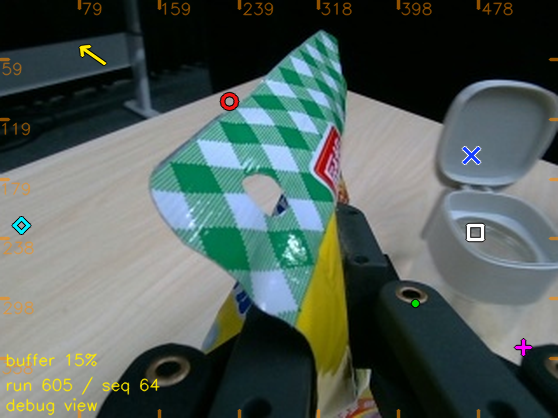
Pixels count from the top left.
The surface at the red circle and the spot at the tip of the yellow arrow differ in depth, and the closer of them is the surface at the red circle.
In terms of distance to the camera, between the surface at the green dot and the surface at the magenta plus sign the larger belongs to the surface at the magenta plus sign.
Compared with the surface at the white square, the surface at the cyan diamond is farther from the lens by 2.7 inches.
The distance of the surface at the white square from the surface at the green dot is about 9.7 inches.
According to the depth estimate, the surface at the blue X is 10.7 inches from the camera.
